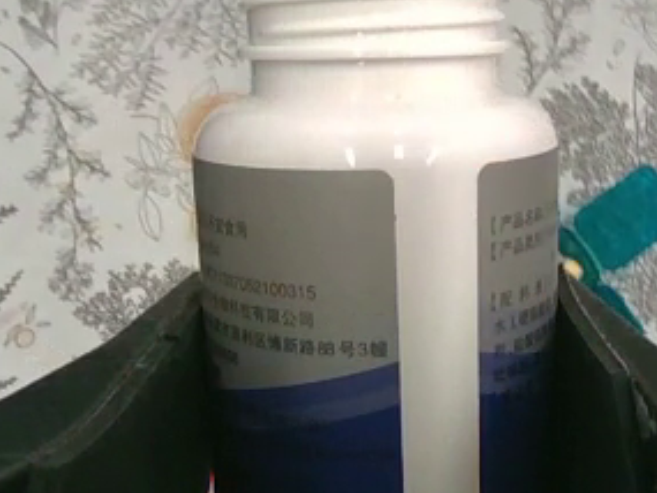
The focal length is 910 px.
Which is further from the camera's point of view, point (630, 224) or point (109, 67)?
point (109, 67)

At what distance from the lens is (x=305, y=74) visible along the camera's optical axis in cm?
10.8

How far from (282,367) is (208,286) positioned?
0.016 meters

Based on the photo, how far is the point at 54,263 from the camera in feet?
1.243

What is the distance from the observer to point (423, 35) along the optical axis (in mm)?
106

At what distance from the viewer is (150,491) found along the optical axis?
105mm

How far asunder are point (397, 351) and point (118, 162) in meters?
0.306

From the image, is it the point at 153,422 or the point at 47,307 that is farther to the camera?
the point at 47,307

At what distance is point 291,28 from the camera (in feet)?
0.354

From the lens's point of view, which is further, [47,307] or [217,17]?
[217,17]

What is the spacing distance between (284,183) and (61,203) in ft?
0.991

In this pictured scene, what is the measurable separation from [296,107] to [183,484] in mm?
50

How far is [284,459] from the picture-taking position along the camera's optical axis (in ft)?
0.376

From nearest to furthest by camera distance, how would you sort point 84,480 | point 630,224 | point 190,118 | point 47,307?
point 84,480 → point 630,224 → point 47,307 → point 190,118

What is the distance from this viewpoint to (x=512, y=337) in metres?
0.112

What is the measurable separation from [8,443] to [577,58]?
37.2 cm

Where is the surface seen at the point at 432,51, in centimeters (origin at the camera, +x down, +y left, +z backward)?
(-2.3, -1.2, -10.6)

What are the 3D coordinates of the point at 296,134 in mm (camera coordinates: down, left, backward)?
(-13, 4, -106)

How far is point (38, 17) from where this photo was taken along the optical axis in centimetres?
41.9

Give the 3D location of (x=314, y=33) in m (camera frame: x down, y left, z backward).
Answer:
(-0.025, 0.002, -0.107)

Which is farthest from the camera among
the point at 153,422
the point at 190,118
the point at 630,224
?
the point at 190,118

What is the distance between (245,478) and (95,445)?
0.125 ft

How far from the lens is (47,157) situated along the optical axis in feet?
1.295
